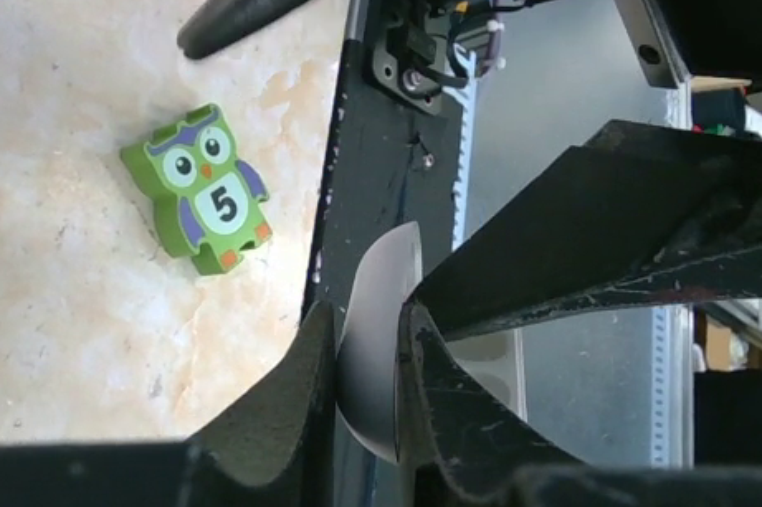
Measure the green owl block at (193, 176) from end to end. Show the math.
Actual size ≈ 7.0 cm
Opposite edges: (167, 126), (239, 264)
Apparent size = sqrt((239 - 167)^2 + (264 - 126)^2) = 156 px
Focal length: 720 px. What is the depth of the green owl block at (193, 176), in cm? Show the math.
Depth = focal length * actual size / apparent size = 720 * 7.0 / 156 = 32.3 cm
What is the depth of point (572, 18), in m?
0.680
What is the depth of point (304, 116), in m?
0.402
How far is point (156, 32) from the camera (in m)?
0.335
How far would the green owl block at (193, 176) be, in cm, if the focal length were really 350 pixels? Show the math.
Depth = focal length * actual size / apparent size = 350 * 7.0 / 156 = 15.7 cm
